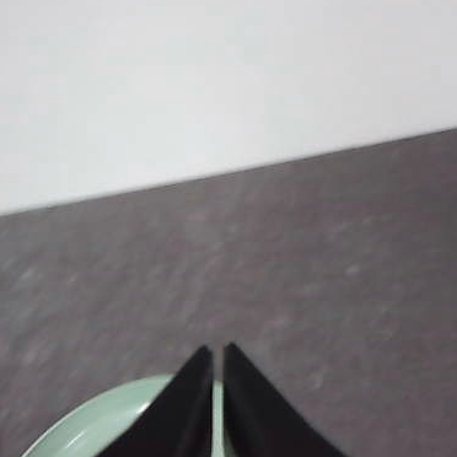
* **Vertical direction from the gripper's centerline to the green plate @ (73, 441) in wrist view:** down
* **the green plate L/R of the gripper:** left
